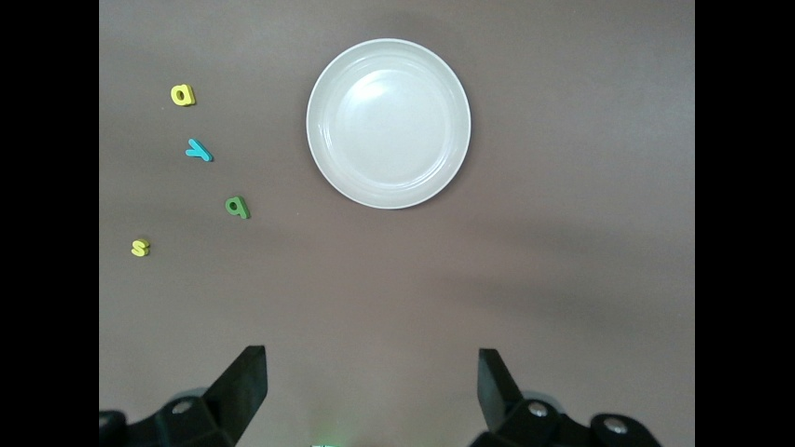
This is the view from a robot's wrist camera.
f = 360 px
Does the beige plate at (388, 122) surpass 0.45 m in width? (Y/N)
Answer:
N
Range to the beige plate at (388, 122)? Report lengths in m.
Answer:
0.450
